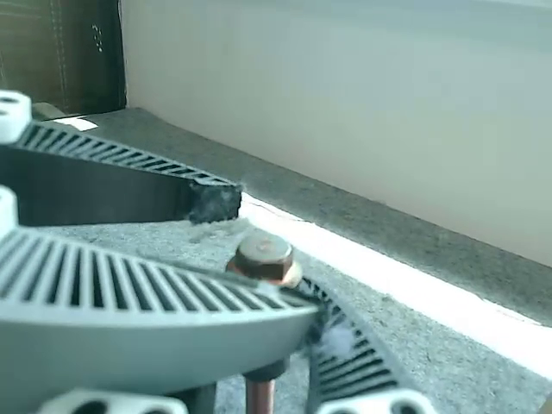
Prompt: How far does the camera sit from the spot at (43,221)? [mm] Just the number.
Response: 108

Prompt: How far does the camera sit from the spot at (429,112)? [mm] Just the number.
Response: 439

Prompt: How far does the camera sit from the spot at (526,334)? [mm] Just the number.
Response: 323

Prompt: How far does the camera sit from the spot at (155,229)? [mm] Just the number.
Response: 397

